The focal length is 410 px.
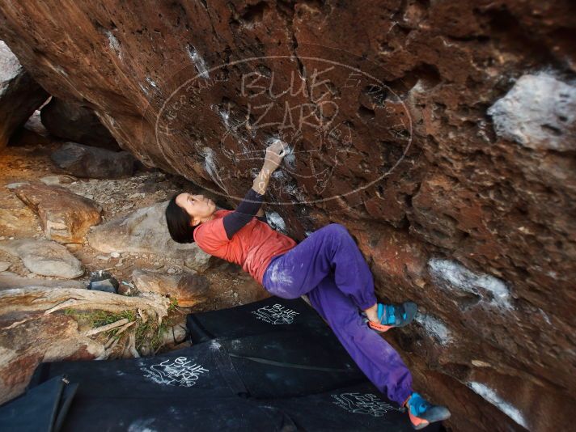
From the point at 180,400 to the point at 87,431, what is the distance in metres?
0.44

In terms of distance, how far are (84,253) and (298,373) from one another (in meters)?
2.26

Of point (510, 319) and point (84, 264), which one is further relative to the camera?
point (84, 264)

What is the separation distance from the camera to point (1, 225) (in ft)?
12.1

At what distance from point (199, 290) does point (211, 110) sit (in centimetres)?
147

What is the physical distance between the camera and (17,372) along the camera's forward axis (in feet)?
7.64

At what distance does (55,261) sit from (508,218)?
3170mm

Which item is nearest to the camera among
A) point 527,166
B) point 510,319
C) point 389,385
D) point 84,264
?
point 527,166

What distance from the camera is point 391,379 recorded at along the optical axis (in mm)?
2014

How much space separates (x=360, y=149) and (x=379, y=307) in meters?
0.85

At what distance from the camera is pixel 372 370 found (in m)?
2.07

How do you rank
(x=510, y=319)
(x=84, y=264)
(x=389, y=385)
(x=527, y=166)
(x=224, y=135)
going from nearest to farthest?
(x=527, y=166), (x=510, y=319), (x=389, y=385), (x=224, y=135), (x=84, y=264)

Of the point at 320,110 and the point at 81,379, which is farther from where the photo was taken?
the point at 81,379

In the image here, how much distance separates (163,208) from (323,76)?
267cm

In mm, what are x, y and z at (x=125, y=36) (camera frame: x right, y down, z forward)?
(-957, -1057, 2425)

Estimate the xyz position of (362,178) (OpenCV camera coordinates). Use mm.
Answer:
(339, -173, 1895)

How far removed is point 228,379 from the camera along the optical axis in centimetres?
232

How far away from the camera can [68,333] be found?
254 centimetres

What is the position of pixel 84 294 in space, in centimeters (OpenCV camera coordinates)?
(-135, 52, 273)

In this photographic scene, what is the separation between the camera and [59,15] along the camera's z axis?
2.83m

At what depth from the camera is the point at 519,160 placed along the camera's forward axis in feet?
4.21

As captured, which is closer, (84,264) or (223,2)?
(223,2)

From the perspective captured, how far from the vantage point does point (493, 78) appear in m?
1.22
